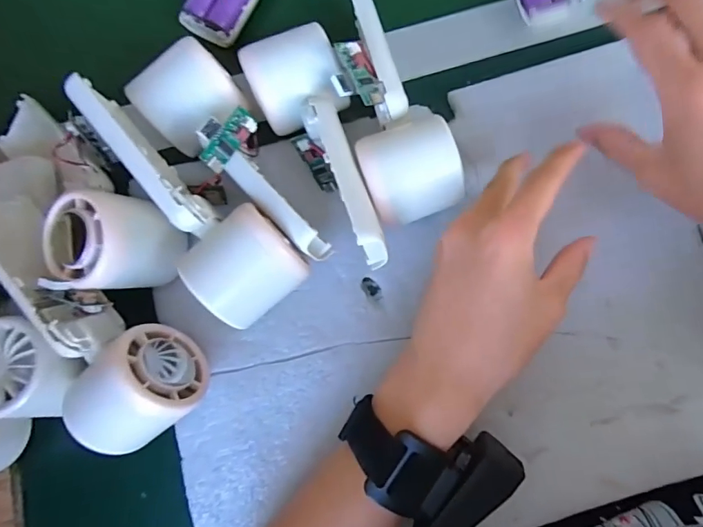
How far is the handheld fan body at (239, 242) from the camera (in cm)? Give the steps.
Opposite edges: (69, 75), (275, 305)
Real span ≈ 18.5 cm
Span in pixels = √((275 − 69)² + (305 − 75)²) = 309 px
Focal length ≈ 460 px
Depth = focal length × real span ÷ span in pixels = 460 × 18.5 ÷ 309 = 27.5 cm
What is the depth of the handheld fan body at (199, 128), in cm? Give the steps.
Opposite edges: (146, 67), (330, 251)
Real span ≈ 16.1 cm
Span in pixels = √((330 − 146)² + (251 − 67)²) = 260 px
Depth = focal length × real span ÷ span in pixels = 460 × 16.1 ÷ 260 = 28.5 cm
